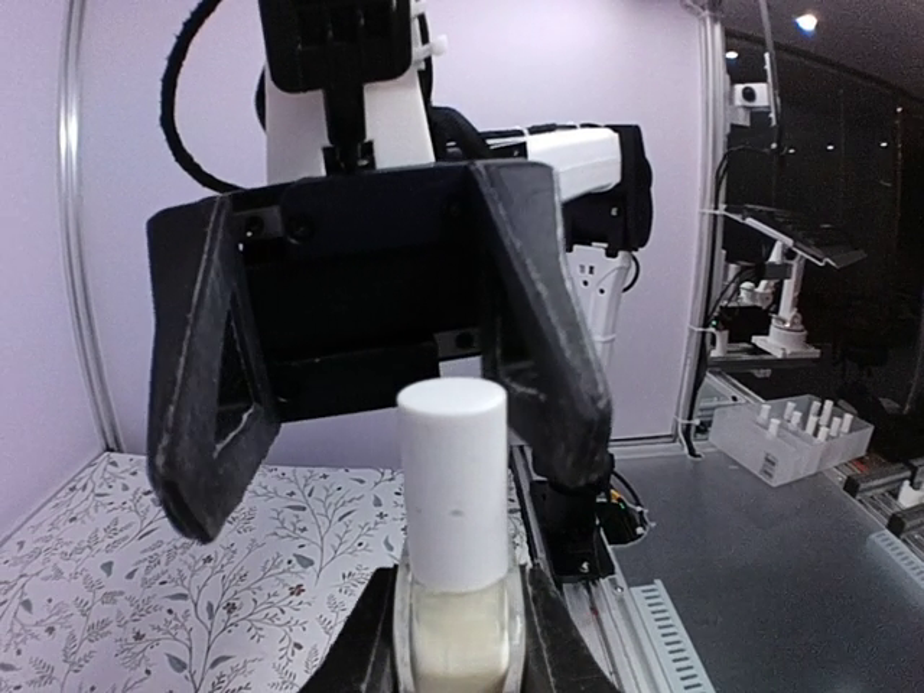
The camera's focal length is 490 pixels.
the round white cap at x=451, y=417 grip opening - 1.5 centimeters.
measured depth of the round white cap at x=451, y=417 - 6.3 centimeters.
